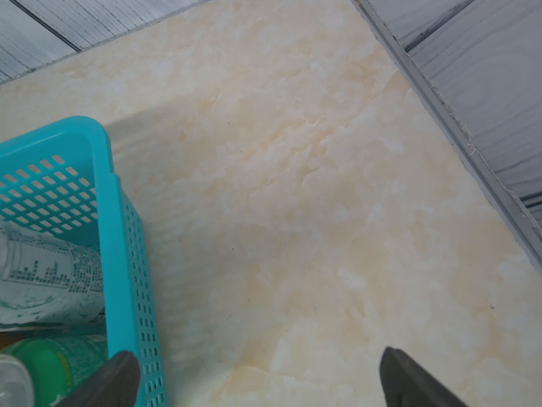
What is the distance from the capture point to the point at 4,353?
0.429 ft

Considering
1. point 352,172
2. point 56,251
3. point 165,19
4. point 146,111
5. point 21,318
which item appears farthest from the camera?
point 165,19

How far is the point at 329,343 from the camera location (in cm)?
21.1

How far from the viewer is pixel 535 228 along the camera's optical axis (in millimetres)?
251

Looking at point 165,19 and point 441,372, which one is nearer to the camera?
point 441,372

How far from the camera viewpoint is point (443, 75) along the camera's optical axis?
0.300m

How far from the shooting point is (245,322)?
223 mm

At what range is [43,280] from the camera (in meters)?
0.148

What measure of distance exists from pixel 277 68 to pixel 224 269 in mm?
230

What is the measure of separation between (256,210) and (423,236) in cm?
15.2

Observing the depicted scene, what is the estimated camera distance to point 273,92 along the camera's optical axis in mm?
302

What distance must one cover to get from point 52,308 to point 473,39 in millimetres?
421

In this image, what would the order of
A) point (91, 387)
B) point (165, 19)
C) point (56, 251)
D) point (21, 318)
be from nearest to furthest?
point (91, 387), point (21, 318), point (56, 251), point (165, 19)

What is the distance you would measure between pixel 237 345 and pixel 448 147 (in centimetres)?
26.2

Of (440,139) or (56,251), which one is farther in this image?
(440,139)

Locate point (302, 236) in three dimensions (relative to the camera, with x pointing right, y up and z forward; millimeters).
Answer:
(29, -29, 242)

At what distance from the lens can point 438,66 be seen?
301mm

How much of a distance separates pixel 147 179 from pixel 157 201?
3.1 centimetres

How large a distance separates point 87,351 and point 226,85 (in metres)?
0.280

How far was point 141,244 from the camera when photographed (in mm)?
235

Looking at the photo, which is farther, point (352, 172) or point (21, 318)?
point (352, 172)

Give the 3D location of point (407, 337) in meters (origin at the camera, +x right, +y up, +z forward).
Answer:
(0.108, -0.099, 0.207)

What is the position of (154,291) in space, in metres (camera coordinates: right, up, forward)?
(-0.112, -0.078, 0.240)
